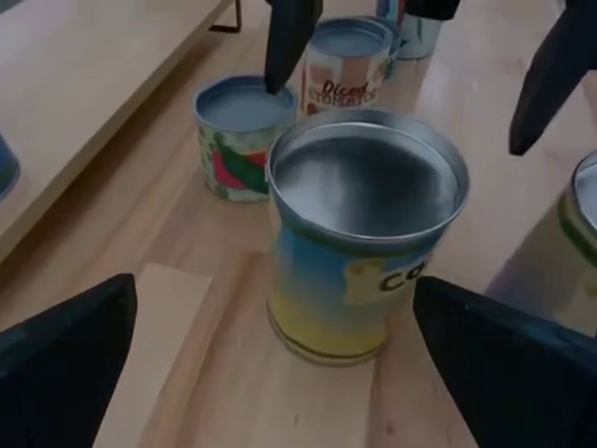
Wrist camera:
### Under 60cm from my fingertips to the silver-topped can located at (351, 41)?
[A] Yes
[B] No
A

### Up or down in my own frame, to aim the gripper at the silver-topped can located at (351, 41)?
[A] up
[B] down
A

